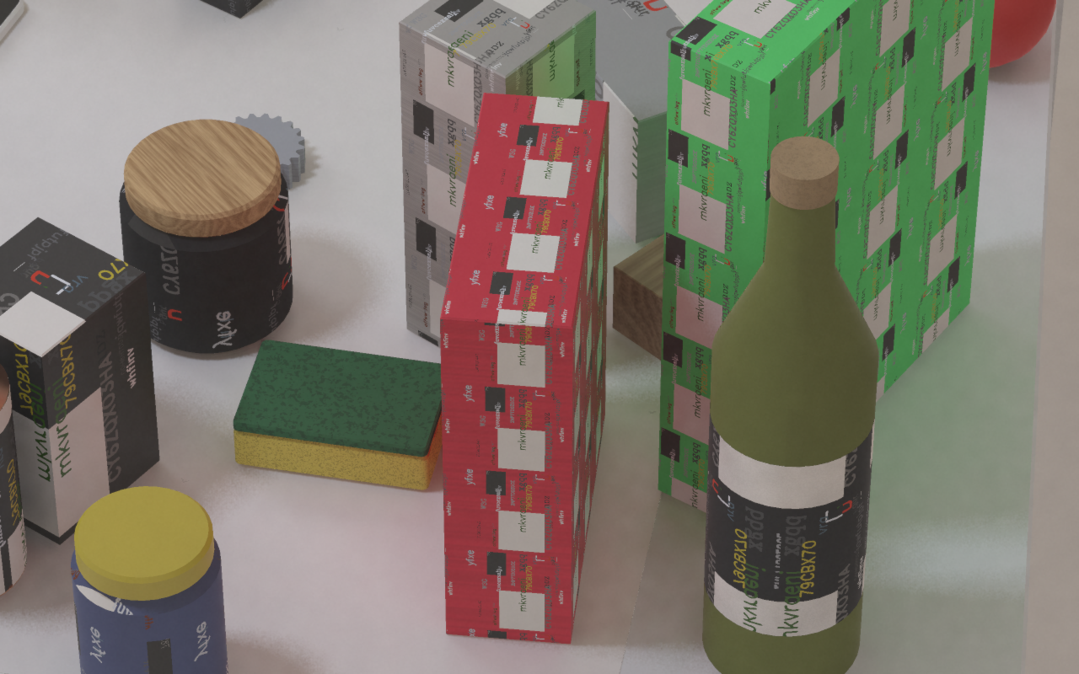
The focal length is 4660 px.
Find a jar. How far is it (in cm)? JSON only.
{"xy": [148, 585], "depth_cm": 213.2}
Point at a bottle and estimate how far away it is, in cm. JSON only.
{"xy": [791, 443], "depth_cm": 210.6}
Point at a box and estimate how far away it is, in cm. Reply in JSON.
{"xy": [75, 373], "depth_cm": 223.6}
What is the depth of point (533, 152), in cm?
219.4
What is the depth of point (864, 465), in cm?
214.1
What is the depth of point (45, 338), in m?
2.21
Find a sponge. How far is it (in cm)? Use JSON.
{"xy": [340, 414], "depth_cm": 231.7}
